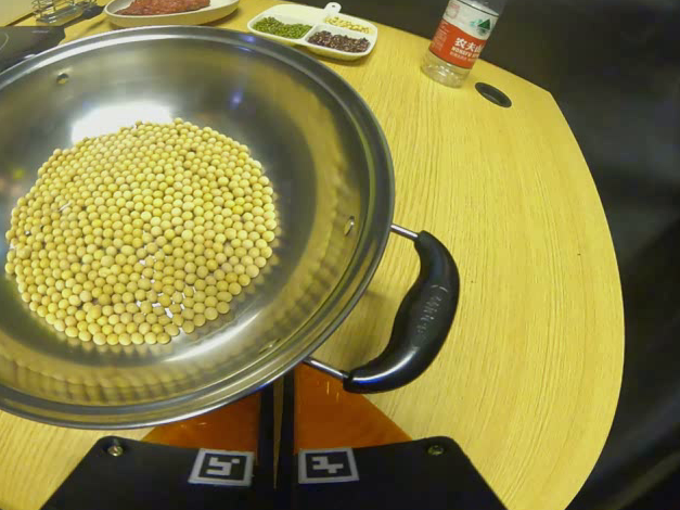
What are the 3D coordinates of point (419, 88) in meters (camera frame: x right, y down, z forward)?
(0.099, -0.210, 0.351)

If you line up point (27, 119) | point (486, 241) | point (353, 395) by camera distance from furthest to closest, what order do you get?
point (486, 241), point (27, 119), point (353, 395)

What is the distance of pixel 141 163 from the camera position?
186 mm

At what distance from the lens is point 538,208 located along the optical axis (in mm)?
288

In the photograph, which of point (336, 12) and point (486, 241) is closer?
point (486, 241)

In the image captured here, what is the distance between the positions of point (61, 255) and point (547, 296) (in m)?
0.326

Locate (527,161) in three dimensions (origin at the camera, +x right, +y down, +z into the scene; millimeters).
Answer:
(209, -105, 328)

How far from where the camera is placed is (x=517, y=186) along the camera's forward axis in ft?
0.976

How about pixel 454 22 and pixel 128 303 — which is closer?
pixel 128 303

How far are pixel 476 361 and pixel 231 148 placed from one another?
218 mm

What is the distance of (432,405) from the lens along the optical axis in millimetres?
176

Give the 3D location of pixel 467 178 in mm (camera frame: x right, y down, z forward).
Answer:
(113, -71, 283)

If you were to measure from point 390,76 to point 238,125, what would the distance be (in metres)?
0.237

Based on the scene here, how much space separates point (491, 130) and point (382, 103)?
132mm

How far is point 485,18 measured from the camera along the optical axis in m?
0.282

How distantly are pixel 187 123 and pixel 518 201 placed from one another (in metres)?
0.285

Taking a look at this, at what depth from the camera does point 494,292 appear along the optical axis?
0.226 meters

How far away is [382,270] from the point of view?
0.212 meters

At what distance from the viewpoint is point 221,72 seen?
195 mm

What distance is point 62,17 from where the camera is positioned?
273 mm

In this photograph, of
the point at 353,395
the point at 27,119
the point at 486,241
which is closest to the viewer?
the point at 353,395

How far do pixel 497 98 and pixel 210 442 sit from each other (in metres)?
0.498

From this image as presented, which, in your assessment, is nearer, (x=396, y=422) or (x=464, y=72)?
(x=396, y=422)
